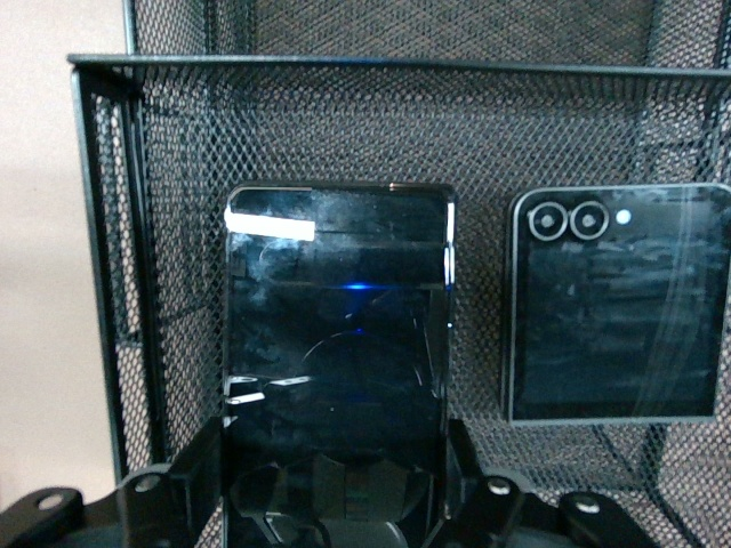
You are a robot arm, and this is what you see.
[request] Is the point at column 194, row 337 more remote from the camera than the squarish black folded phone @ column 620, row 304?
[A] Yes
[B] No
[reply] A
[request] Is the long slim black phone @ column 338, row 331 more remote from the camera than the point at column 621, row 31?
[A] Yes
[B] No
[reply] B
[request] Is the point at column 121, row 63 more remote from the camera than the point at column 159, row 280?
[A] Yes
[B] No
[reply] B
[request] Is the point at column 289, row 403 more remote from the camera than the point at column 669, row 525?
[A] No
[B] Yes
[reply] A
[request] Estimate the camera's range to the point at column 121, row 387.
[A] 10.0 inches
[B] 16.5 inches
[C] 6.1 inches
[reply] C
